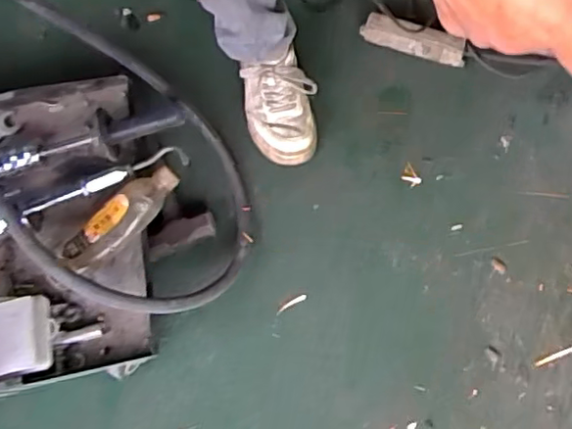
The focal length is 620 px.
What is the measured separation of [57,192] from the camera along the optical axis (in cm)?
93.6

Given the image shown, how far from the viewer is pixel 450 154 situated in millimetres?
1008

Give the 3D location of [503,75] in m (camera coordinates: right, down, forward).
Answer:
(0.374, -0.236, 0.994)

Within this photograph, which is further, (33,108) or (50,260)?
(33,108)

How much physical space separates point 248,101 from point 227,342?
37.4 cm

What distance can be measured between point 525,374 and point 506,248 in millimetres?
185

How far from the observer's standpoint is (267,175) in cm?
102.2

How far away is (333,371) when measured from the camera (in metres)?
0.94

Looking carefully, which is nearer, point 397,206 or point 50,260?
point 50,260

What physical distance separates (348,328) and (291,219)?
0.615 feet

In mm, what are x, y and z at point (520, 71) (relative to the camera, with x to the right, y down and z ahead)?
(406, -246, 998)

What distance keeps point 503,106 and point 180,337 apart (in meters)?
0.64

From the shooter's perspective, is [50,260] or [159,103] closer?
[50,260]

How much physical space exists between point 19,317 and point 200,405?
27.6 centimetres

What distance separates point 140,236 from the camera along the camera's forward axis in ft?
2.98

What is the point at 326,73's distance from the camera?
1.03 meters

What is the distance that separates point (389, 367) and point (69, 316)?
1.498 feet

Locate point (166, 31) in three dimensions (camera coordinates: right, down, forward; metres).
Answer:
(-0.214, -0.335, 1.120)

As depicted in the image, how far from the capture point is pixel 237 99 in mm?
1073

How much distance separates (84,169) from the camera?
94.2cm

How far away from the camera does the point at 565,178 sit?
3.160 feet
